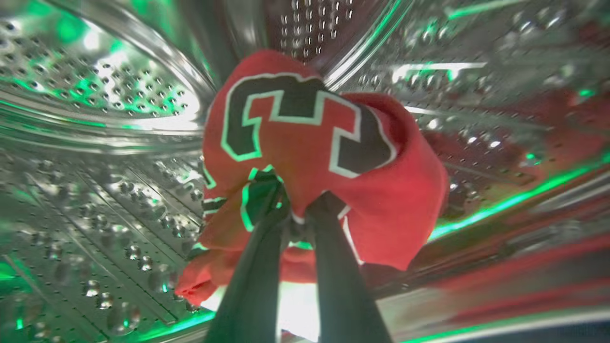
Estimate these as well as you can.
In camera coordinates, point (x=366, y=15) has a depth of 0.273 metres.
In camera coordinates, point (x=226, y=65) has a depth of 0.281 metres.
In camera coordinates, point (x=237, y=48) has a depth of 0.268 metres.
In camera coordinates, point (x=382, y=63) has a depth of 0.295 metres.
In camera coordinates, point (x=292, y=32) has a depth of 0.268 metres.
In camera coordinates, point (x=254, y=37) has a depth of 0.263 metres.
